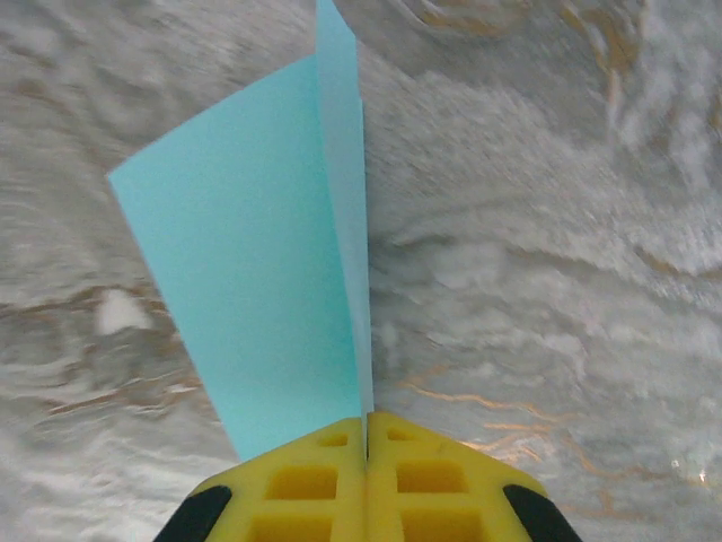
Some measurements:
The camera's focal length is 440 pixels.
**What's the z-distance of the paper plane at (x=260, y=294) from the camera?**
163 millimetres

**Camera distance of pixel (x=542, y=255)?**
149 millimetres

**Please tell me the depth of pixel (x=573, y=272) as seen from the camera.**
148 millimetres

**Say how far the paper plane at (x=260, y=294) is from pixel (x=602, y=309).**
121 millimetres

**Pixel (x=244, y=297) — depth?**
164 millimetres

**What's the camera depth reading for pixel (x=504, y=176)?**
148 millimetres

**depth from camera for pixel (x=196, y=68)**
157 millimetres

